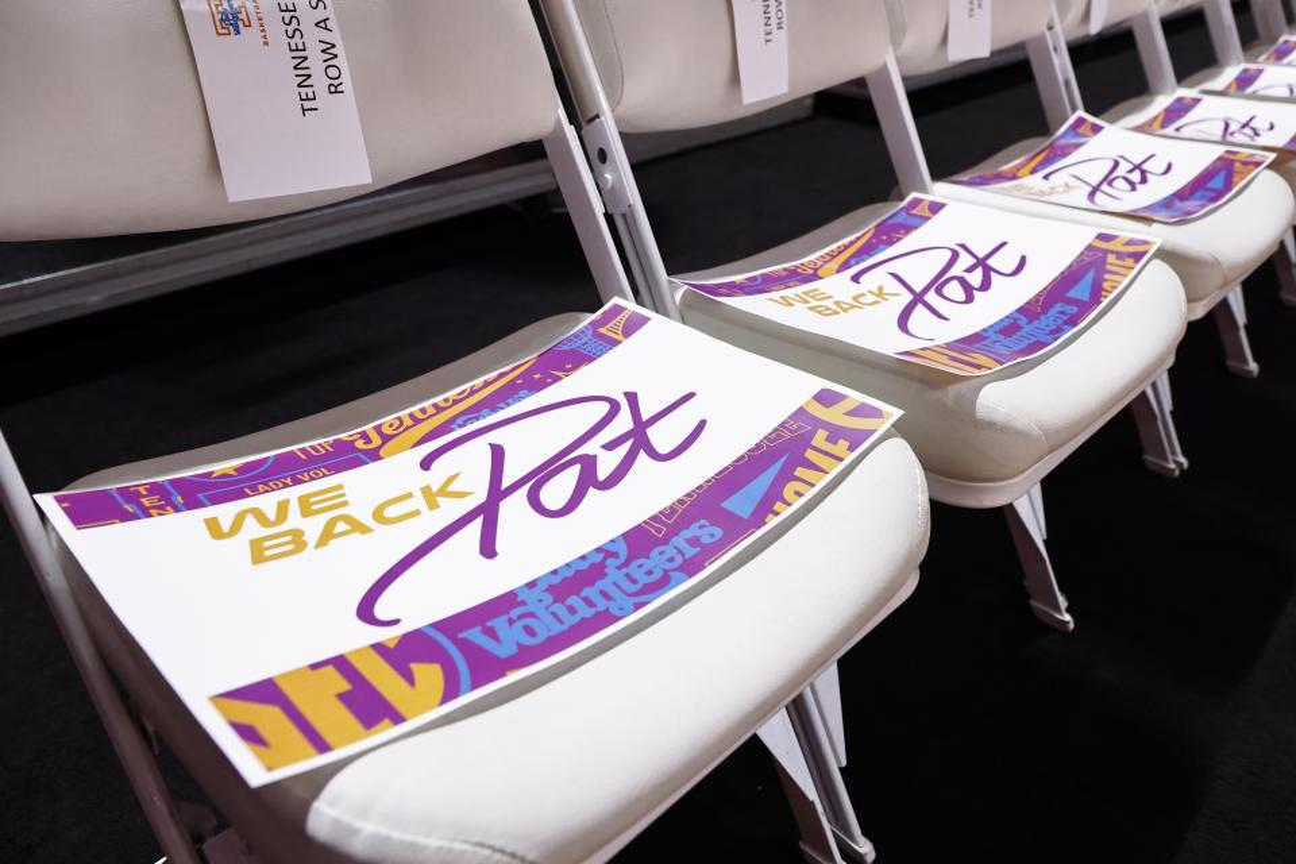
The camera sees the printed sign located at x=462, y=532 at a depth of 66.9 cm.
Pixel x=604, y=593 is at a depth of 62.4 cm.
The z-distance from the camera to the white chair cushion located at x=983, y=402 is 79.5 cm.
The estimated depth of pixel x=702, y=651 from the camera is 59.9 cm.
From the viewpoint of this photo, pixel x=620, y=498 is 68.8 cm away.
The actual distance between the white chair cushion located at x=983, y=402 and the printed sign located at x=462, y=532 is close to 34.8 cm.
Seen from the camera, pixel x=494, y=617 lies at a depth of 61.1 cm.
